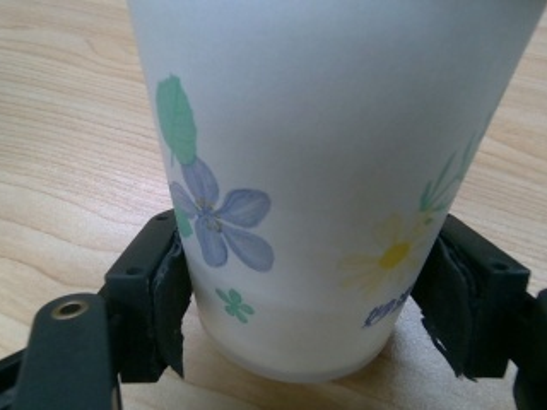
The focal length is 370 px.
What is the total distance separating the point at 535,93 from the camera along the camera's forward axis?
0.177 m

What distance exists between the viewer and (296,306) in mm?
64

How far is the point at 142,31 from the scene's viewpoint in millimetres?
45

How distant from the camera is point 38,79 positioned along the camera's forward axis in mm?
192

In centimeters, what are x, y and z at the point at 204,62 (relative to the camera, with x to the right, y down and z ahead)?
(-0.7, -1.5, 4.0)

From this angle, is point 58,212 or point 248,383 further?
point 58,212

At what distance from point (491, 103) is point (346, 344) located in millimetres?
50

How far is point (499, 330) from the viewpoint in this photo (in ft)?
0.229

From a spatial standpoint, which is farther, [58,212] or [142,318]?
[58,212]

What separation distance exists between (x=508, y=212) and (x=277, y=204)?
0.122 meters

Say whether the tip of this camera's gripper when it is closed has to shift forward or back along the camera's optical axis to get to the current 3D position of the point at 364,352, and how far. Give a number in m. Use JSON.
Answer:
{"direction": "back", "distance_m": 0.033}

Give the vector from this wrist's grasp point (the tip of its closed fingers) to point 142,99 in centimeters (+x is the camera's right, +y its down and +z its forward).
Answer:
(-7.0, -5.7, 6.6)

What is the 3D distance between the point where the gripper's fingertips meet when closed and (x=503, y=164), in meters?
0.097

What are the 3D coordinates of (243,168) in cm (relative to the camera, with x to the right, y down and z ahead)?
(-0.4, -0.5, 4.8)

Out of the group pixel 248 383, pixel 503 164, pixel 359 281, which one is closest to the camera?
pixel 359 281

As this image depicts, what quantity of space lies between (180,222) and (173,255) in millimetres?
11

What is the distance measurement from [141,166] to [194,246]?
98mm

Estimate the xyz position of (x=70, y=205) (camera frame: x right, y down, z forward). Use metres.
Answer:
(-0.078, 0.000, 0.141)

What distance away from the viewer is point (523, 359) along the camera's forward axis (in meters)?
0.066

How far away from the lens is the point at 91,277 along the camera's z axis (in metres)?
0.123

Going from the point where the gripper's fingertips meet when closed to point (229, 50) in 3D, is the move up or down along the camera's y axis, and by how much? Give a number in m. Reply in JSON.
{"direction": "up", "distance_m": 0.022}

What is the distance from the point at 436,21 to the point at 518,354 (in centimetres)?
6.3

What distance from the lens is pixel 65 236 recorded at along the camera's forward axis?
133 millimetres

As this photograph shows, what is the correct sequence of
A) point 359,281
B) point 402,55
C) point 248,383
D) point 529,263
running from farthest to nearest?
point 529,263, point 248,383, point 359,281, point 402,55

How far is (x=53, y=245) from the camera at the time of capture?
131 mm

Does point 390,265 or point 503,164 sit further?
point 503,164

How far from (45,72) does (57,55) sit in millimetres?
16
